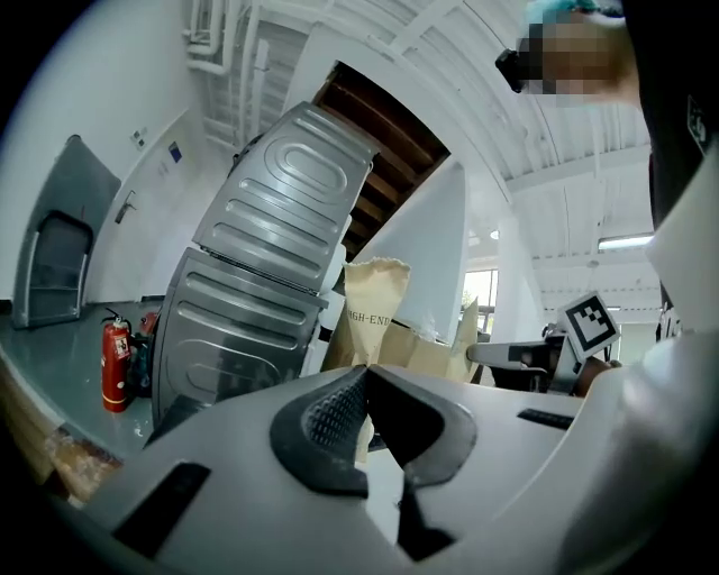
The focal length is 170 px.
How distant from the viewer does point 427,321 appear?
69.0 cm

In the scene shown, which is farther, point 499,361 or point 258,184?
point 258,184

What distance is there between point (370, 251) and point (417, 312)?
1121 mm

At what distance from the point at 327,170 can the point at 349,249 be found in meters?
1.526

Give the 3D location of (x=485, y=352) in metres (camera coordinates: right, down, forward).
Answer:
(0.166, 0.089, 0.188)

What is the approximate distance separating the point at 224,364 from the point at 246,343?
0.107 metres

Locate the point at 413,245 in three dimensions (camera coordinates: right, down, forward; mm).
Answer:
(479, -364, 1488)

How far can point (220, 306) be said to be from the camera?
43.6cm

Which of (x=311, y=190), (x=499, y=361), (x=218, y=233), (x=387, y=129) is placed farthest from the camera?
(x=387, y=129)

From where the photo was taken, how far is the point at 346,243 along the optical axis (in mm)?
2111

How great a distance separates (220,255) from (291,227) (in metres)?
0.252

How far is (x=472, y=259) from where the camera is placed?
2.864m

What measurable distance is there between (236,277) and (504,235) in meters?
2.345

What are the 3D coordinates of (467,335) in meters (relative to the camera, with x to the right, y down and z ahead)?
(0.158, 0.075, 0.223)

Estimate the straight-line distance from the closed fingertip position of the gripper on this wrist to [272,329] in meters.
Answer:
0.516

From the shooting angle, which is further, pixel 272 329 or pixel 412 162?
pixel 412 162

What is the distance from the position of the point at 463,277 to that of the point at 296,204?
1.089m

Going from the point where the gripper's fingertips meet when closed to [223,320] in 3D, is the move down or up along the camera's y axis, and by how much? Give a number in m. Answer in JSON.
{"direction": "down", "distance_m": 0.058}

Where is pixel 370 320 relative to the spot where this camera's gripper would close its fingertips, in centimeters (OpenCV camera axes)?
(-0.2, -2.9, 0.4)

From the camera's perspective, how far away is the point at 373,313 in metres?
0.114

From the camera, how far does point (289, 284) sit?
0.551 meters

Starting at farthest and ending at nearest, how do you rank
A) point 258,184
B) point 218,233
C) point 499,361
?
point 258,184, point 218,233, point 499,361

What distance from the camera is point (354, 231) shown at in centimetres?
194.6

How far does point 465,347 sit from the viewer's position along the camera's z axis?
21.7cm

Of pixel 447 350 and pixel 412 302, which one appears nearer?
pixel 447 350

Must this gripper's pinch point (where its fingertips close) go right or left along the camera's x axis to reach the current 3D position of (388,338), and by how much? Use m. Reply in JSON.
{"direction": "right", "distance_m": 0.079}

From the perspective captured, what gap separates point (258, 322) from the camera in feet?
1.624
